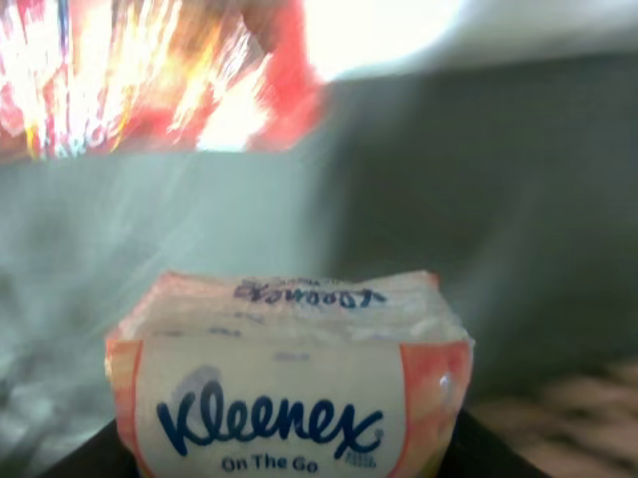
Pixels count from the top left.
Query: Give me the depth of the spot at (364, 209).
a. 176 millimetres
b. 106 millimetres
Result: a. 176 millimetres
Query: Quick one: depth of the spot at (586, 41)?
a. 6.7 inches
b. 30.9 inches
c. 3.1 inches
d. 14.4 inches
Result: a. 6.7 inches
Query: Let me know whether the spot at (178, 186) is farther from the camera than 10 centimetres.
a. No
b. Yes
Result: b. Yes
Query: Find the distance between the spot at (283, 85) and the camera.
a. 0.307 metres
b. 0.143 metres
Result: b. 0.143 metres
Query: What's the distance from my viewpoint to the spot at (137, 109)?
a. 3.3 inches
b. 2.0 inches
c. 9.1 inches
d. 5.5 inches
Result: d. 5.5 inches
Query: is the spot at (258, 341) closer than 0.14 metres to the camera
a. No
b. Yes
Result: b. Yes
